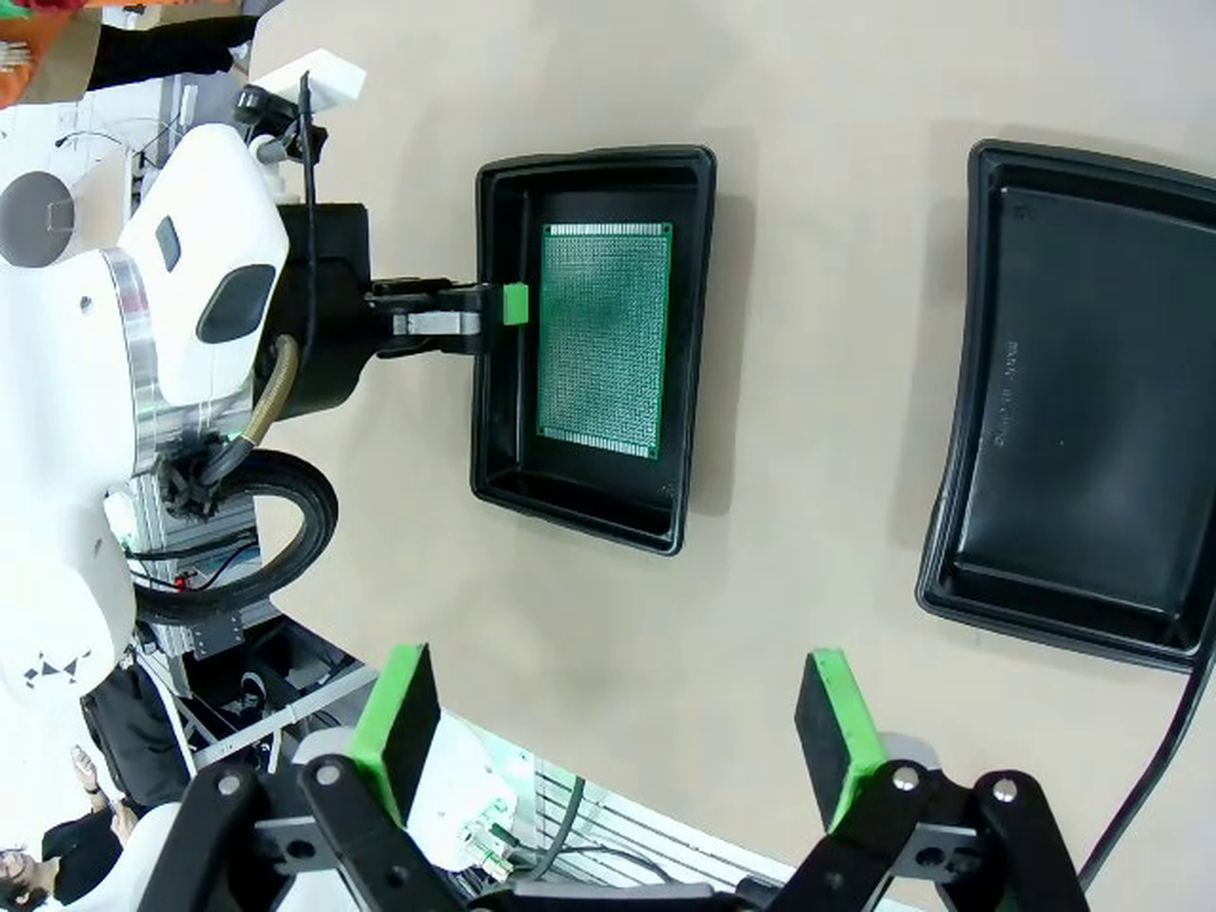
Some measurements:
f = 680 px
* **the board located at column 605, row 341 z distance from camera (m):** 0.353
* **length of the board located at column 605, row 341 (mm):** 120
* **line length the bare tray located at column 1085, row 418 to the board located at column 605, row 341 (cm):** 23.8
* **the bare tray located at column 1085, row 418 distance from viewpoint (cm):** 23.0
